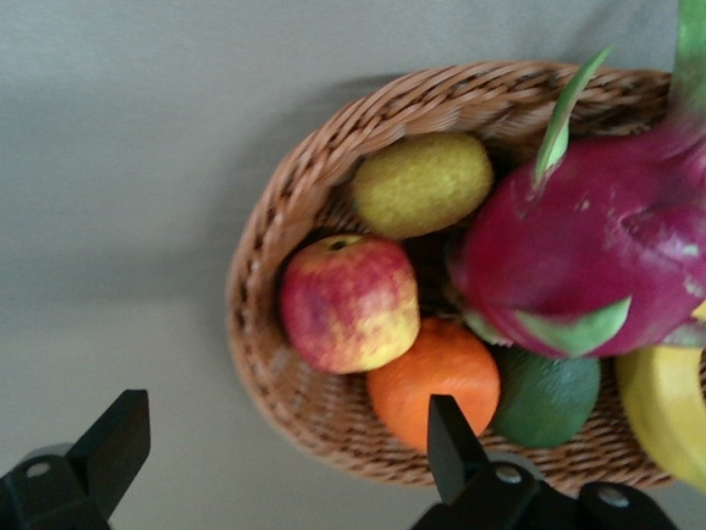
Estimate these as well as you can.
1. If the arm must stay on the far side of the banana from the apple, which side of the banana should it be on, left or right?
right
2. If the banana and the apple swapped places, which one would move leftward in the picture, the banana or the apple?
the banana
